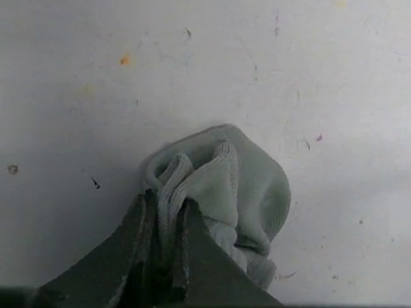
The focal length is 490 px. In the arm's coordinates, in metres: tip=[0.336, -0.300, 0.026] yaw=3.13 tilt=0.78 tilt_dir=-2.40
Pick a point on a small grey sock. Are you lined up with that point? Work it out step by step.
Small grey sock: at (232, 187)
Spot straight below the gripper: (150, 192)
Gap right in the picture ≈ 0.022 m
Gap up in the picture ≈ 0.002 m
Picture right, in the arm's axes = (cos(yaw), sin(yaw)) = (cos(3.13), sin(3.13)) = (-1.000, 0.012)
Picture up, in the arm's axes = (-sin(yaw), cos(yaw)) = (-0.012, -1.000)
Move = gap right × picture right + gap up × picture up = 0.022 × (-1.000, 0.012) + 0.002 × (-0.012, -1.000) = (-0.022, -0.002) m
Goal = tip + move = (0.336, -0.300) + (-0.022, -0.002) = (0.314, -0.302) m
Length of the move = √((-0.022)² + (-0.002)²) = 0.022 m
Lined up (within 0.02 m)? 0.022 ≥ 0.02, so no
